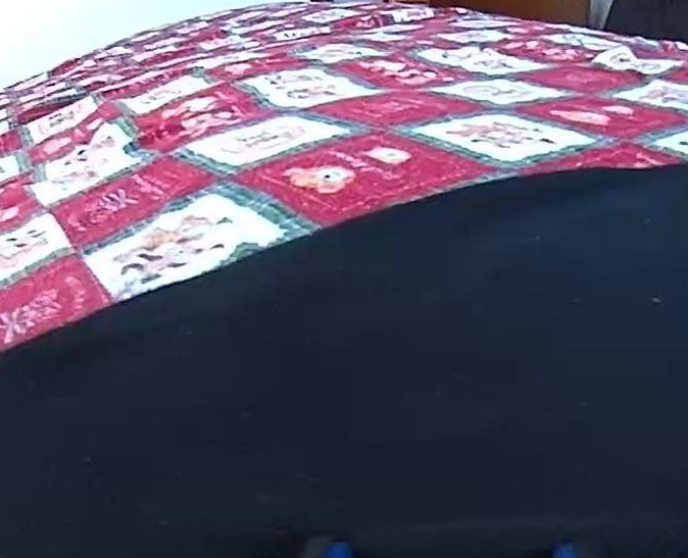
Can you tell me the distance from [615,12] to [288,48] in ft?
6.50

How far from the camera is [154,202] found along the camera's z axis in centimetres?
32.1

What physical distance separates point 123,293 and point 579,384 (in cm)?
17.3

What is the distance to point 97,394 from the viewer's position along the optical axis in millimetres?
154

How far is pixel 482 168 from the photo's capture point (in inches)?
11.58

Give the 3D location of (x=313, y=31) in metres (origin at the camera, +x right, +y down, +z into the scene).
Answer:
(-0.057, -0.386, 0.919)

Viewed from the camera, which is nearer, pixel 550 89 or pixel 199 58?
pixel 550 89

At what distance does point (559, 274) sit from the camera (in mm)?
187

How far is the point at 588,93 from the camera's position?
447 millimetres

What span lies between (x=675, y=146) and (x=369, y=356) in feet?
0.85

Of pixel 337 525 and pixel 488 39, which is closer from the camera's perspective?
pixel 337 525

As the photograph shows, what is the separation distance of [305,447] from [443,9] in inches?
40.94

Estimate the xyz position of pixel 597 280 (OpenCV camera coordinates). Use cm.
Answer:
(7.9, -0.1, 18.5)

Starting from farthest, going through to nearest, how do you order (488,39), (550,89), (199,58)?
1. (199,58)
2. (488,39)
3. (550,89)

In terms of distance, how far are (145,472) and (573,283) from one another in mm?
134

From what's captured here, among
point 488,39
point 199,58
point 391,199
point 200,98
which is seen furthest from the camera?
point 199,58

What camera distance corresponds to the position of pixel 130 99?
0.59 m

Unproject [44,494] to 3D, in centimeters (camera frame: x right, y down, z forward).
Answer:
(-7.2, 4.6, 12.8)

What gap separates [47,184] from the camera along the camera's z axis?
16.30 inches

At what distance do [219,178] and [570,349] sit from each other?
225 mm

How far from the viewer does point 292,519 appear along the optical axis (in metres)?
0.12

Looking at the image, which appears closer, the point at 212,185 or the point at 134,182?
the point at 212,185

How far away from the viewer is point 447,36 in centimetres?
74.6
